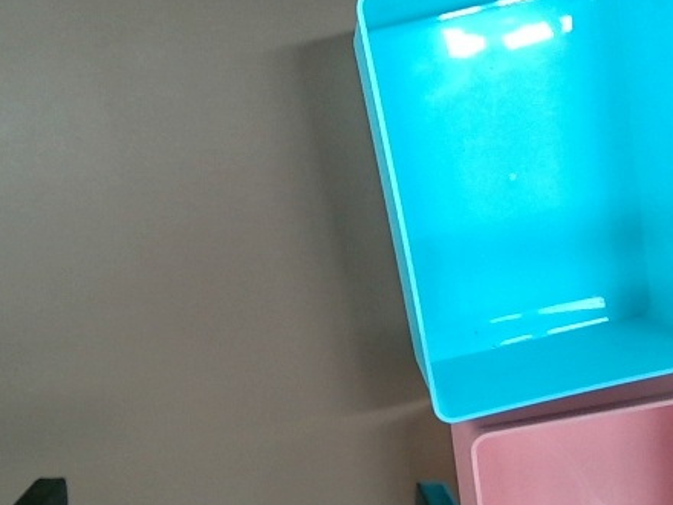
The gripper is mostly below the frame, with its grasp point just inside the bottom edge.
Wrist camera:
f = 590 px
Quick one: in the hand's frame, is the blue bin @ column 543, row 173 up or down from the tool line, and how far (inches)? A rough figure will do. 4 inches up
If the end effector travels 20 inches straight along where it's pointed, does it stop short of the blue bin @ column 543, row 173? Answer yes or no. No
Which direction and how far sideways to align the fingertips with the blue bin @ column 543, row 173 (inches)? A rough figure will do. 9 inches right
